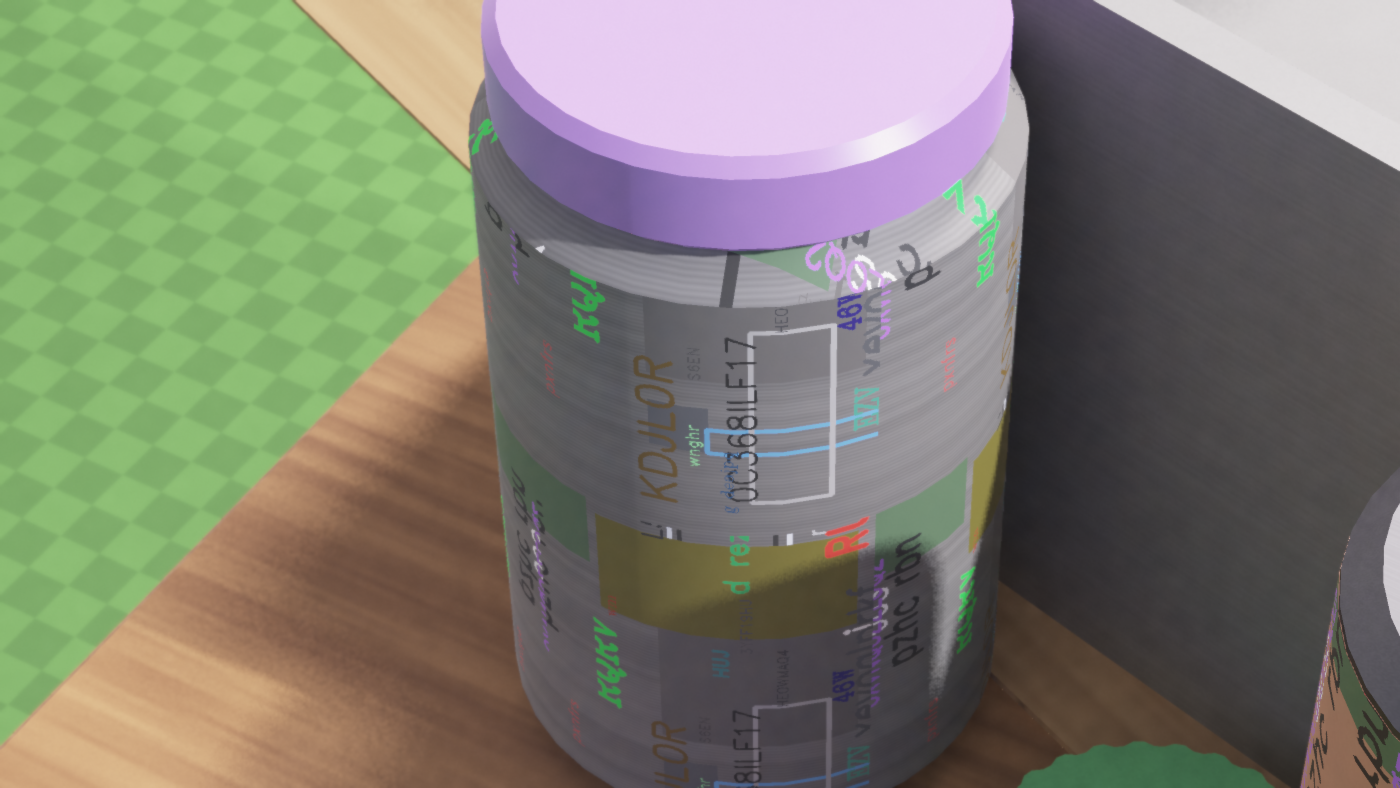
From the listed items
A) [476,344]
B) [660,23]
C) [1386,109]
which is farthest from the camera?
[1386,109]

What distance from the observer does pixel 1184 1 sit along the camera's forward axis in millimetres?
594

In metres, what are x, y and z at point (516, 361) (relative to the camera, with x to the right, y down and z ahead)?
(-0.024, -0.004, 0.404)

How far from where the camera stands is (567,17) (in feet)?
1.264

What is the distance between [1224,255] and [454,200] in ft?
5.343

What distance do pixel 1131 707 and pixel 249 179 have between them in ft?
5.320

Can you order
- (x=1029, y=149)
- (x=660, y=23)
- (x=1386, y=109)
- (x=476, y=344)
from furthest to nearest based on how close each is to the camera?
(x=1386, y=109)
(x=476, y=344)
(x=1029, y=149)
(x=660, y=23)

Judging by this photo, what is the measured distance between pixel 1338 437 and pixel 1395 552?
8.6 cm

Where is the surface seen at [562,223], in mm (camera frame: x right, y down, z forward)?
(-17, -21, 382)

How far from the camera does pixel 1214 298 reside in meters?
0.410

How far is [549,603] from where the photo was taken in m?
0.432

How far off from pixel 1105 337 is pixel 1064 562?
5.0 centimetres

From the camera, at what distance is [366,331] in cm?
192.0

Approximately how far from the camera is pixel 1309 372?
40.3cm

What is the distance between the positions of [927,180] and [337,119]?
68.24 inches

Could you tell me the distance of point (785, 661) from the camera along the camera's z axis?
1.377 feet

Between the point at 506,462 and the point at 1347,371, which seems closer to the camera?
the point at 1347,371

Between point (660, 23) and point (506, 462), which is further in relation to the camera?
point (506, 462)

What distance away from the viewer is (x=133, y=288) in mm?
1955

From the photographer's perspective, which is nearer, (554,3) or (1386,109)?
(554,3)

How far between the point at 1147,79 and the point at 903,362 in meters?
0.051

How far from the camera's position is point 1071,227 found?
426 mm

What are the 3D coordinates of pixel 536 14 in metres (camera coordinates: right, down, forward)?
(-0.021, -0.048, 0.386)
